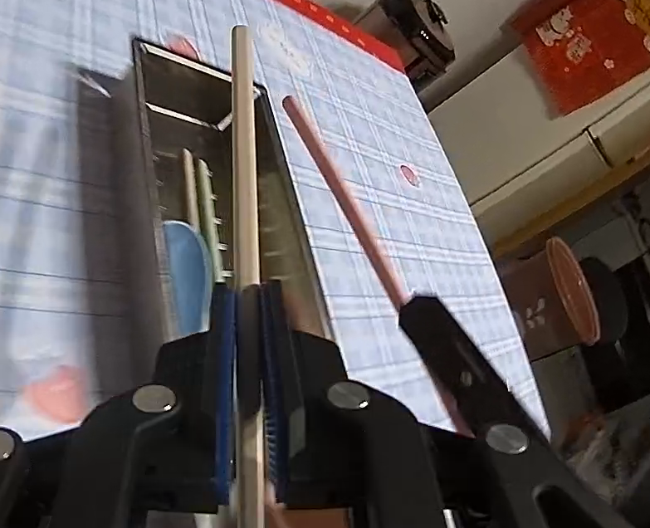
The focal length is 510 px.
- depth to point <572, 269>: 1.11 metres
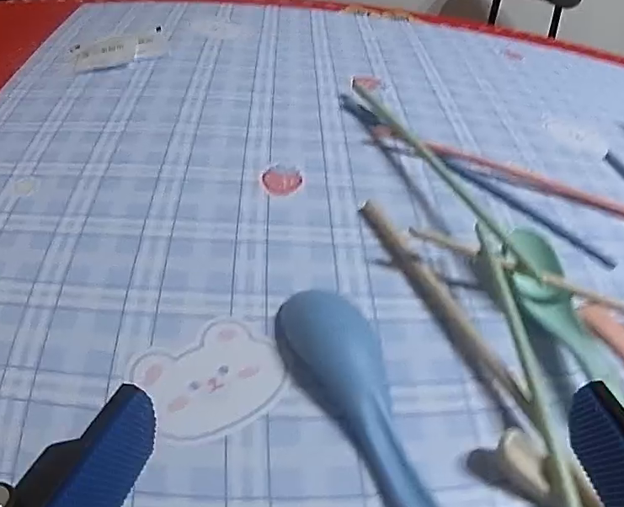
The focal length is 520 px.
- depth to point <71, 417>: 0.19 metres
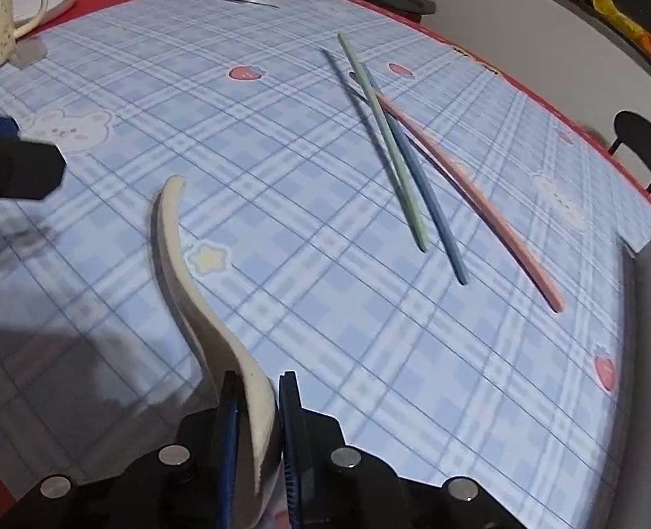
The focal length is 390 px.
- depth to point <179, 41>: 0.28 metres
